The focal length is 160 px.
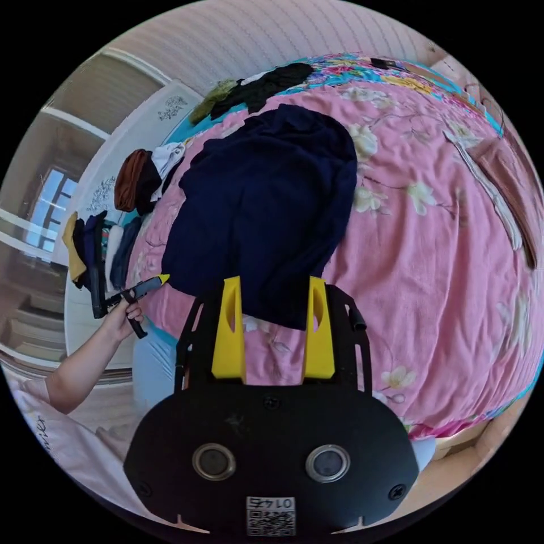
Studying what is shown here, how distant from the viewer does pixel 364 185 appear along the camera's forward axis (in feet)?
0.53

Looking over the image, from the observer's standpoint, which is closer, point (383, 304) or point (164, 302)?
point (383, 304)

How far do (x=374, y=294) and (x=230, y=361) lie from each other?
146 millimetres

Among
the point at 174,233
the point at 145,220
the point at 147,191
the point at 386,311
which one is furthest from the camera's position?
the point at 145,220

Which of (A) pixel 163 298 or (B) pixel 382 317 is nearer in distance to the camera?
(B) pixel 382 317

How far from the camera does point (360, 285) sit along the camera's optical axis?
0.15m

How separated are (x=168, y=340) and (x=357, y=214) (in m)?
0.51

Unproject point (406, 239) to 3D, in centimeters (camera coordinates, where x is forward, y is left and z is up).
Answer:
(12.7, -14.2, 3.9)

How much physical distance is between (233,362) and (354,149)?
29.2 cm

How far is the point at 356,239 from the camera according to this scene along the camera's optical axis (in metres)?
0.15

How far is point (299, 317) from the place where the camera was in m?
0.17

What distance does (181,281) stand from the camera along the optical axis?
27.8cm

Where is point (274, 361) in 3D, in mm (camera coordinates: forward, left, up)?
(176, -5, -100)

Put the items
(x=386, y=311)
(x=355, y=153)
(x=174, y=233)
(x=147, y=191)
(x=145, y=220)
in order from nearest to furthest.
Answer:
(x=386, y=311) → (x=355, y=153) → (x=174, y=233) → (x=147, y=191) → (x=145, y=220)

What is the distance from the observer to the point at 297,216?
0.627 ft

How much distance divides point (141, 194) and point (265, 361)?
1.985ft

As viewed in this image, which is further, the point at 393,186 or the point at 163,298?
the point at 163,298

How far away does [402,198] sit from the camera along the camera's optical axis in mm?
133

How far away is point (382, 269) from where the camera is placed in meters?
0.14

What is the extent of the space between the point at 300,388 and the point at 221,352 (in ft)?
0.13

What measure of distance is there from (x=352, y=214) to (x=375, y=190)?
0.163 feet

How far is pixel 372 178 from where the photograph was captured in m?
0.16

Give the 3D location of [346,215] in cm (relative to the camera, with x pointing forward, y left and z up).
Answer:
(15.9, -8.6, 6.9)
